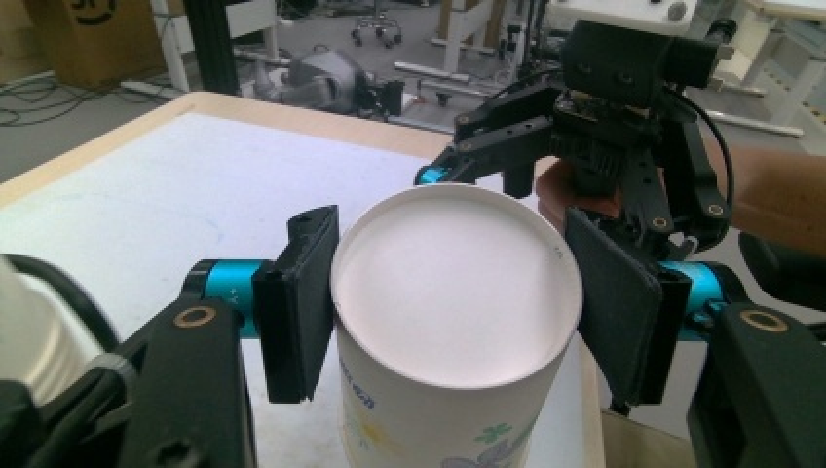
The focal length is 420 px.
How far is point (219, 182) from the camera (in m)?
0.444
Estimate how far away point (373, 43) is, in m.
3.117
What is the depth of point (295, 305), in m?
0.074
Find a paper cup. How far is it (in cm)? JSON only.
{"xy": [456, 287], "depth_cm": 8.9}
